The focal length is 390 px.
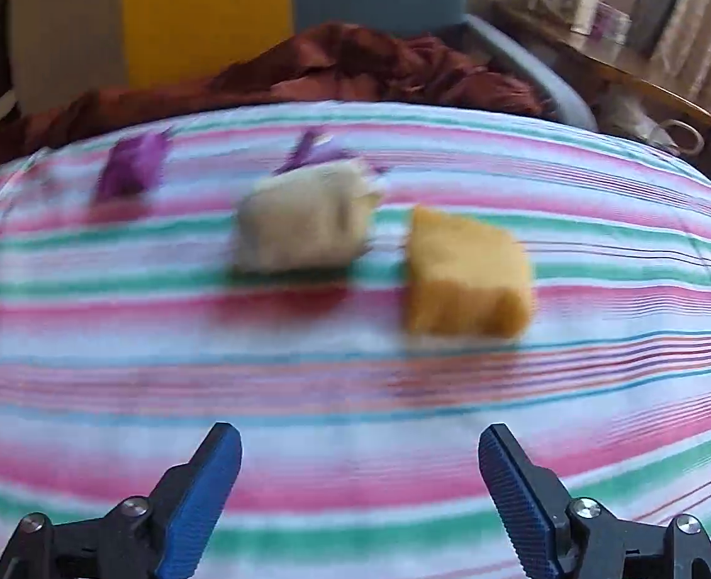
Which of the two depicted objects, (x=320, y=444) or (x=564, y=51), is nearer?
(x=320, y=444)

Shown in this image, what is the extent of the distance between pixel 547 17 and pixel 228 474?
1.233 metres

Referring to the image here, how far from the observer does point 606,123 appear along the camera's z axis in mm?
714

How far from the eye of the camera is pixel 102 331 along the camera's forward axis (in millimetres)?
176

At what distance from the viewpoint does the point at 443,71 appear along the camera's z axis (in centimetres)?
49.2

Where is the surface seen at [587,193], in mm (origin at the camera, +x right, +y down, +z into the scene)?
(196, -85, 280)

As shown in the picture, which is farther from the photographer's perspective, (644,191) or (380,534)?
(644,191)

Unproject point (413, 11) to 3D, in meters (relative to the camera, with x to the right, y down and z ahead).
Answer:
(0.119, -0.595, 0.662)

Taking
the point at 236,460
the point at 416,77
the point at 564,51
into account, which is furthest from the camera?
the point at 564,51

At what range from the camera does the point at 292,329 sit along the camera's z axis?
0.185 m

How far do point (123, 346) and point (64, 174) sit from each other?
219 millimetres

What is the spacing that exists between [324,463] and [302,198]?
0.398 feet

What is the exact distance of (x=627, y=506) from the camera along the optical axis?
12.8 centimetres

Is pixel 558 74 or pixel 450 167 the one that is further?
pixel 558 74

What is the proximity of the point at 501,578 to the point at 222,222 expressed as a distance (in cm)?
24.0

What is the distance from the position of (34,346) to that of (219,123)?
240 mm

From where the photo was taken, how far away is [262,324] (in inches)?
7.30

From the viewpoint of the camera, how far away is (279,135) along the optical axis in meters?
0.296

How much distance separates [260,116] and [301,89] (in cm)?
9.0

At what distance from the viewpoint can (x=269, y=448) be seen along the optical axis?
14.7 cm

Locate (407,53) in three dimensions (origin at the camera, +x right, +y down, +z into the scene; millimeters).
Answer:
(72, -336, 472)

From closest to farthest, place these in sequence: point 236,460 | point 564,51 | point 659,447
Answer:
point 236,460 < point 659,447 < point 564,51

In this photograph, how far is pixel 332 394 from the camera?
0.165 m
